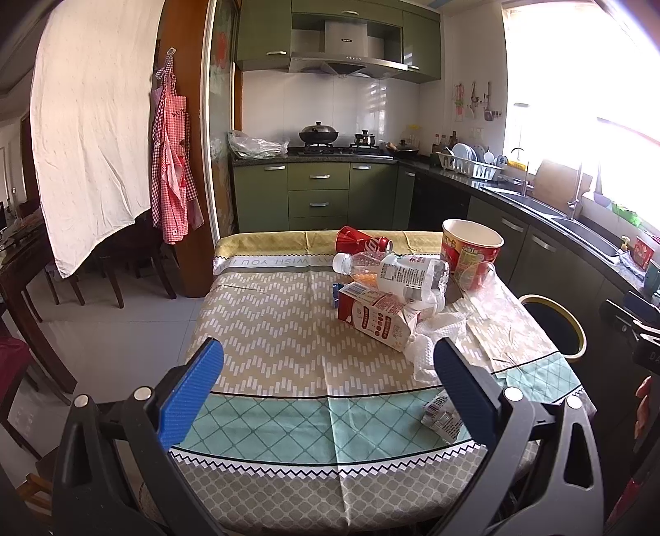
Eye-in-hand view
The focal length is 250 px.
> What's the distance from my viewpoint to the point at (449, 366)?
0.091 meters
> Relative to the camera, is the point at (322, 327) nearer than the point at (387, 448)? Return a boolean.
False
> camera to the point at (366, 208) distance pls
1.992 meters
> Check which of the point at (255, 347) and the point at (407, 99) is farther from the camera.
The point at (407, 99)
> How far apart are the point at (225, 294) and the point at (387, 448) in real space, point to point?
0.350 meters
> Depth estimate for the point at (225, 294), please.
0.420 meters
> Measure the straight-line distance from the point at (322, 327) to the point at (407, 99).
2.538 meters
